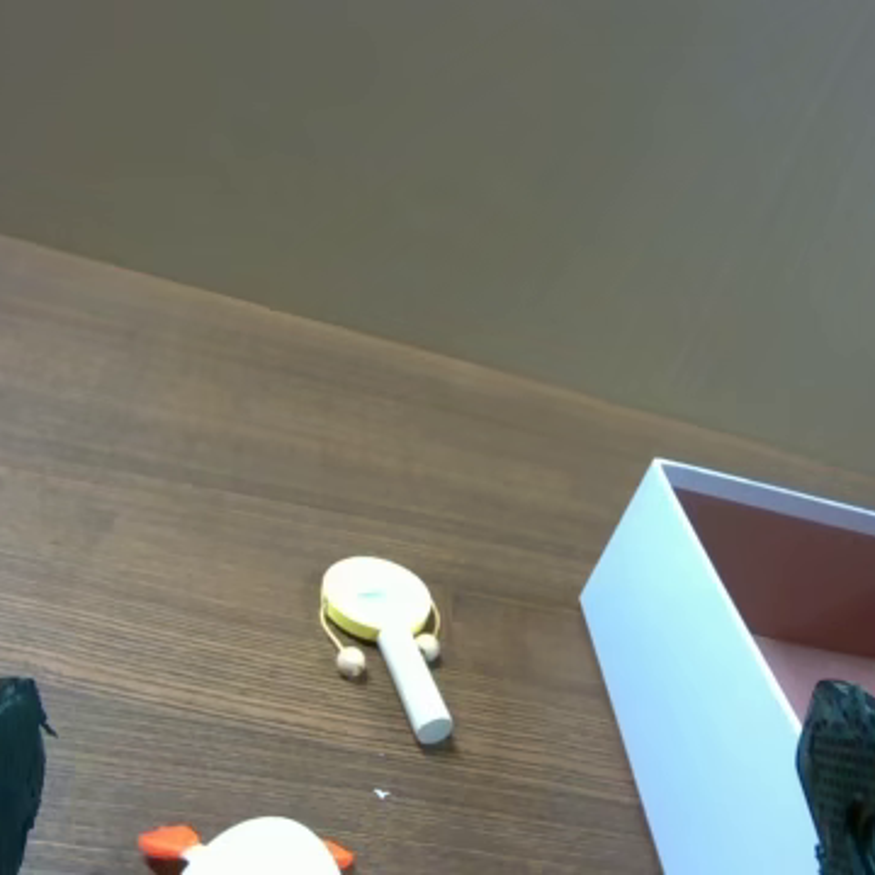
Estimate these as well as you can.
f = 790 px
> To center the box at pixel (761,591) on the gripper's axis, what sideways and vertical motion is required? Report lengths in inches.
6.7 inches right, then 7.0 inches down
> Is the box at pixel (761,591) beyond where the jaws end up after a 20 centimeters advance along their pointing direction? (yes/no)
Yes
